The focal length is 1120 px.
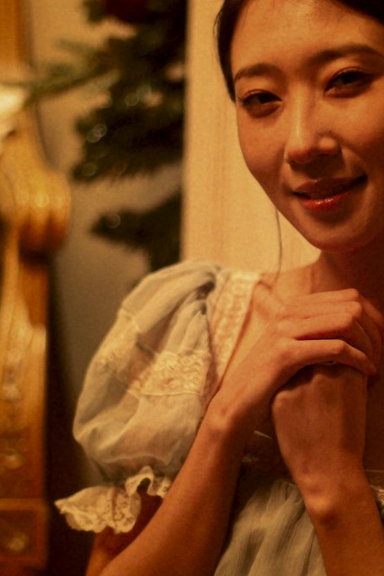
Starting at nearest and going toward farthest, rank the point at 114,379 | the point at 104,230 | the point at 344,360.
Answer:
the point at 344,360 → the point at 114,379 → the point at 104,230

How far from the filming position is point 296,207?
816 mm

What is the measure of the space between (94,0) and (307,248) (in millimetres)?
702

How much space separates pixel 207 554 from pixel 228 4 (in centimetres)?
43

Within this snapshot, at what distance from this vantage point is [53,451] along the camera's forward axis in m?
2.49

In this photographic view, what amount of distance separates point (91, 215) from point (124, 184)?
5.2 inches

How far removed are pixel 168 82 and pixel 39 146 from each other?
30 cm

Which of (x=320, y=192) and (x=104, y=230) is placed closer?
(x=320, y=192)

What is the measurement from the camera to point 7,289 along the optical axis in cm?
179

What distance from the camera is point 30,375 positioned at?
5.63ft

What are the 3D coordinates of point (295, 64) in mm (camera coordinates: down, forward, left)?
(-160, 802, -74)

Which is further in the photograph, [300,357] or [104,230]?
[104,230]

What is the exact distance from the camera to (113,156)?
188 centimetres

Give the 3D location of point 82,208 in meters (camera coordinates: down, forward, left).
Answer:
(-0.17, 2.47, 0.24)

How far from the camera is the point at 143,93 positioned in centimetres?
185

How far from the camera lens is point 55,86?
5.99 ft

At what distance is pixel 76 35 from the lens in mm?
2449

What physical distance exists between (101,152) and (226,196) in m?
0.30

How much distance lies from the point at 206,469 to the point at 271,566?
0.29 feet

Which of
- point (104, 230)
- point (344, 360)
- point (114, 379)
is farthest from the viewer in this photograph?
point (104, 230)

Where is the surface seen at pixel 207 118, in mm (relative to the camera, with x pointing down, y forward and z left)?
(-257, 1703, -24)

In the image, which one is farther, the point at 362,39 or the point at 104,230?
the point at 104,230

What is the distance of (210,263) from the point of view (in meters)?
1.00
